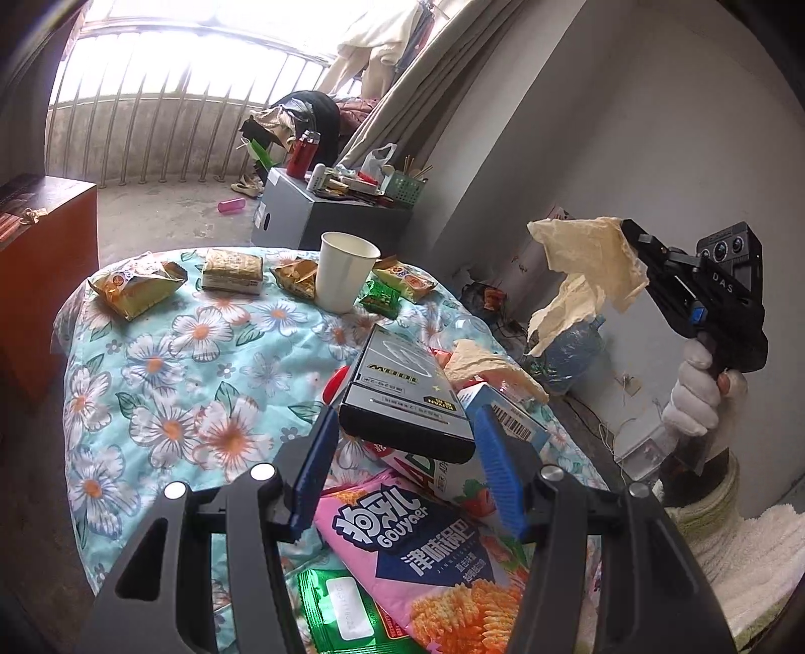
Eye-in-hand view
If the camera's view of one object were obstructed by the other after lining them up, which would be getting obstructed, the snack packet located at <443, 575> or the paper cup?
Answer: The paper cup
For the snack packet located at <443, 575> and the paper cup to be equally far from the camera by moving only the paper cup, should the paper cup go toward the camera or away from the camera?
Answer: Toward the camera
